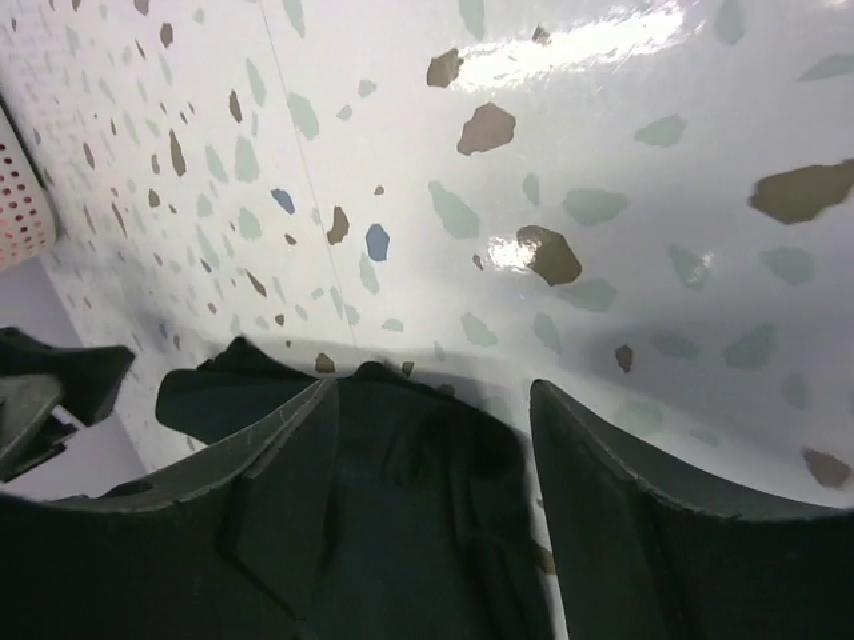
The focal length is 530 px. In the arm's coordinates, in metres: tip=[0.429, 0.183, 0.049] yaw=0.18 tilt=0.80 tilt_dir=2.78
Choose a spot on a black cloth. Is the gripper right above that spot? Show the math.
Black cloth: at (429, 559)
Going straight down, the gripper lands at: (504, 344)
Error right in the picture ~ -0.012 m
Error up in the picture ~ -0.092 m
Picture right, in the arm's axes = (cos(yaw), sin(yaw)) = (cos(0.18), sin(0.18)) = (0.984, 0.179)
Picture up, in the arm's axes = (-sin(yaw), cos(yaw)) = (-0.179, 0.984)
Move = error right * picture right + error up * picture up = -0.012 * (0.984, 0.179) + (-0.092) * (-0.179, 0.984) = (0.005, -0.093) m
Target = tip + move = (0.429, 0.183) + (0.005, -0.093) = (0.434, 0.090) m
Distance to move = sqrt(0.005**2 + (-0.093)**2) = 0.093 m
Lined up (within 0.02 m)? 0.093 >= 0.02, so no
